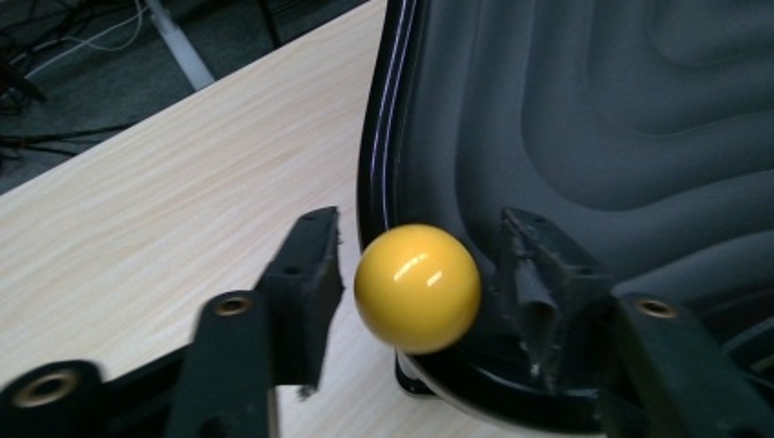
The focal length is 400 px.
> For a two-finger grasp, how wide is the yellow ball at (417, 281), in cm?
3.0
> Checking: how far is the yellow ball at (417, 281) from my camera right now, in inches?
3.5
